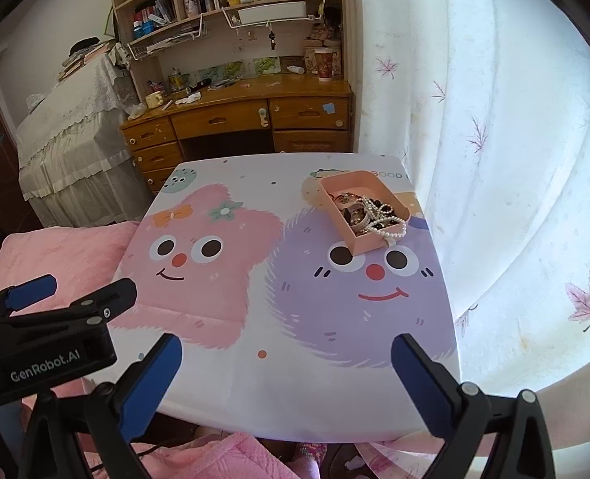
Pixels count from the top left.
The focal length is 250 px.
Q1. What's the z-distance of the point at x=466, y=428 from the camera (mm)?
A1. I'd say 43 millimeters.

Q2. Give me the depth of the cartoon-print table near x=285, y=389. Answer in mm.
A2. About 294 millimeters from the camera.

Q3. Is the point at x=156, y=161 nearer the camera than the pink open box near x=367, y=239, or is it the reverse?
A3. That would be the pink open box near x=367, y=239.

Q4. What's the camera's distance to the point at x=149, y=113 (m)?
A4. Its depth is about 1.029 meters.

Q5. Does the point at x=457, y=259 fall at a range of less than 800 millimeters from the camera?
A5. yes

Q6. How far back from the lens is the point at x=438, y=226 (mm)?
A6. About 404 millimeters from the camera.

